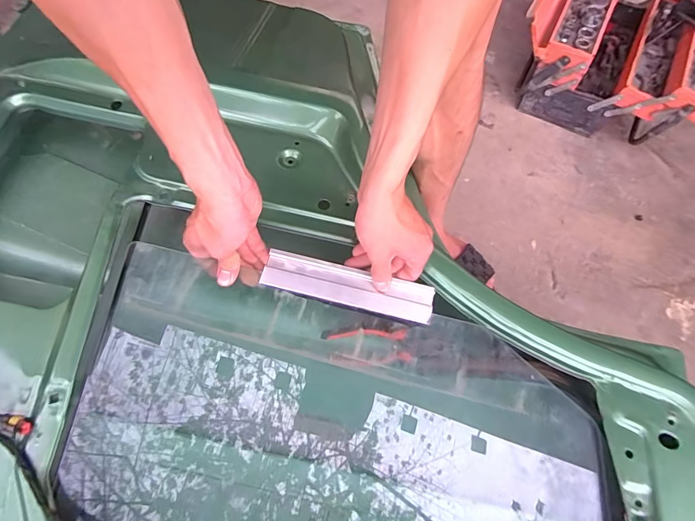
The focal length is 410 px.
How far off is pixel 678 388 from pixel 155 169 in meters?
0.687

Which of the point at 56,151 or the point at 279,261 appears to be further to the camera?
the point at 56,151

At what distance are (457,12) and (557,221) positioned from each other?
0.714 meters

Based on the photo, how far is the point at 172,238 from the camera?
60.1 centimetres

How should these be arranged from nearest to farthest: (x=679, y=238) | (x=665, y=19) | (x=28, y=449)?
(x=28, y=449), (x=679, y=238), (x=665, y=19)

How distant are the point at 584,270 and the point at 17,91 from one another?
104.8 cm

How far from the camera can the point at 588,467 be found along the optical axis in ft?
1.397

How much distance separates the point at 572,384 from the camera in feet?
1.533

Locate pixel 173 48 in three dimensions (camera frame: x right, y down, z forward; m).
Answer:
(-0.139, -0.170, 0.327)

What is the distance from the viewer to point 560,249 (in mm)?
886

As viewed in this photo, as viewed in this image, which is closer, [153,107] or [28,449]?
[153,107]

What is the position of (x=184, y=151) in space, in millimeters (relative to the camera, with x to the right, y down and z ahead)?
(-147, -98, 370)

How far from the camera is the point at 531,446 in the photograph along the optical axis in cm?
43.3

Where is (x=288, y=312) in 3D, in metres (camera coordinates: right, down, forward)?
(-0.068, 0.060, 0.472)

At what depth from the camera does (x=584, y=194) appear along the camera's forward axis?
3.146 ft

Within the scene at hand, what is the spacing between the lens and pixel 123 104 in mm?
593

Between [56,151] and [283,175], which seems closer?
[283,175]

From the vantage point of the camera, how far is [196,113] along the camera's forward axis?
36.1 cm

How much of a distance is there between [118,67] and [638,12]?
146.2cm

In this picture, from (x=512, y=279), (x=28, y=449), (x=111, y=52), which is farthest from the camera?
(x=512, y=279)

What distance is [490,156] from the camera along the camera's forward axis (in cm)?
99.1

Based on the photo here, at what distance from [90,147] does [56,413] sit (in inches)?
15.97

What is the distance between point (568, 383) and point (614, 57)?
110.5 centimetres
